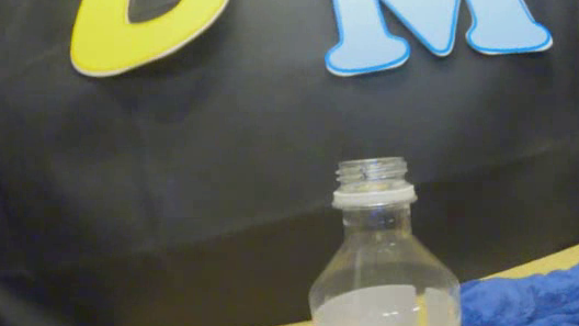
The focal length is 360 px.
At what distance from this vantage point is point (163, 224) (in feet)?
1.539

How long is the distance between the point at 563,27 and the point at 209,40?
0.583m

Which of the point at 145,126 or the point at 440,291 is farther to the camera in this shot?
the point at 145,126

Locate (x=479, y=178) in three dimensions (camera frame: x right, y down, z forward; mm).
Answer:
(258, 21, 429)

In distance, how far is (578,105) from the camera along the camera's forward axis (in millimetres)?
417

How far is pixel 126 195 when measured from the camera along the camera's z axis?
47.6 centimetres

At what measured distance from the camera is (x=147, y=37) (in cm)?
49.4

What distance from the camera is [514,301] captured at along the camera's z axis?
280 millimetres

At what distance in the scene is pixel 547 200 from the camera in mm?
414

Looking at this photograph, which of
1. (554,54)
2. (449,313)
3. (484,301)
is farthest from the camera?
(554,54)

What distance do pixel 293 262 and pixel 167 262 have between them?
18.8 centimetres

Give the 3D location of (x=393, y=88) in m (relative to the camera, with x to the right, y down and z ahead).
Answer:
(0.135, -0.117, 0.449)

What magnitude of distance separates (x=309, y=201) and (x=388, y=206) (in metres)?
0.338

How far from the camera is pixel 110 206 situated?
47.8 cm

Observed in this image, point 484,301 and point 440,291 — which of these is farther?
point 484,301

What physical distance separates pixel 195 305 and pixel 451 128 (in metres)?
0.468

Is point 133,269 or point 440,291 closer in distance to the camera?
point 440,291

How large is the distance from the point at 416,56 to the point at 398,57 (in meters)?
0.027

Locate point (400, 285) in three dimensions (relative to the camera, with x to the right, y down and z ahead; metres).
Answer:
(0.036, 0.047, 0.107)

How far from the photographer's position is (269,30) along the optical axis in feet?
1.560

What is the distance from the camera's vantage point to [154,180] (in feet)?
1.553

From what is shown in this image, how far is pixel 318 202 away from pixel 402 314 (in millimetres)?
348

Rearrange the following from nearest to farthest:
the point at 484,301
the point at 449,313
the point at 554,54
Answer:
the point at 449,313 < the point at 484,301 < the point at 554,54
